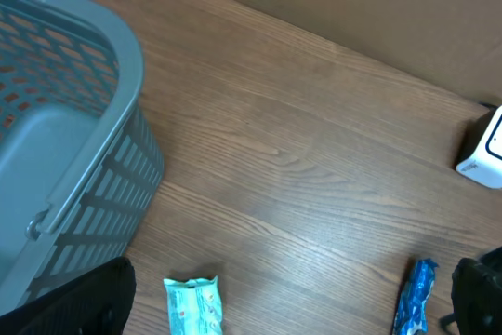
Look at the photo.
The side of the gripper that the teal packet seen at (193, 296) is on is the left.
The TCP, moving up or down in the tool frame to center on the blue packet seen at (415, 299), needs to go 0.30 meters down.
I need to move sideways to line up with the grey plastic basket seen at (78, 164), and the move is 0.15 meters to the left.
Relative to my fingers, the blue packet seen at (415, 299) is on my right.
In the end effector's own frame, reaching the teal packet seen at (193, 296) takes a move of 0.13 meters to the left, 0.27 meters down and 0.22 meters forward.
